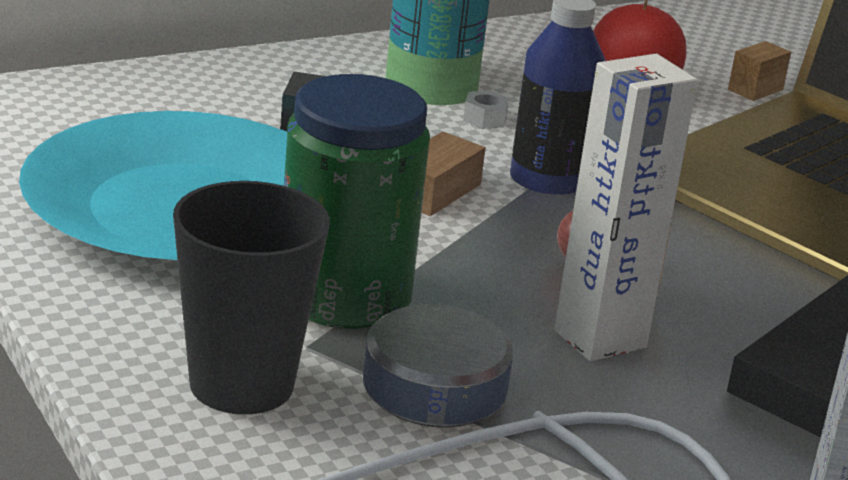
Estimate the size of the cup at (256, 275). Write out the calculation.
Actual size ≈ 13.0 cm
Edge pixels: (247, 181), (269, 410)
Apparent size = √((269 − 247)² + (410 − 181)²) = 230 px
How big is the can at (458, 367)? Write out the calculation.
Actual size ≈ 8.2 cm
Edge pixels: (365, 357), (509, 373)
Apparent size = √((509 − 365)² + (373 − 357)²) = 145 px
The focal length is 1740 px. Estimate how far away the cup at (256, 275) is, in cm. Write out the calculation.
Distance = focal length × actual size / apparent size = 1740 × 13.0 / 230 = 98.3 cm
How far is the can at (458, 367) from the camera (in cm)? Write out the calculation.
Distance = focal length × actual size / apparent size = 1740 × 8.2 / 145 = 98.4 cm
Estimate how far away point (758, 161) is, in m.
1.31
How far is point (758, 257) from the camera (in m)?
1.20
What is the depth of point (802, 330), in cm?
106.9
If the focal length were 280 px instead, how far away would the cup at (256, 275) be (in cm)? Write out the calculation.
Distance = focal length × actual size / apparent size = 280 × 13.0 / 230 = 15.8 cm
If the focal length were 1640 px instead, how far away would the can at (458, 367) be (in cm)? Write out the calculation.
Distance = focal length × actual size / apparent size = 1640 × 8.2 / 145 = 92.7 cm
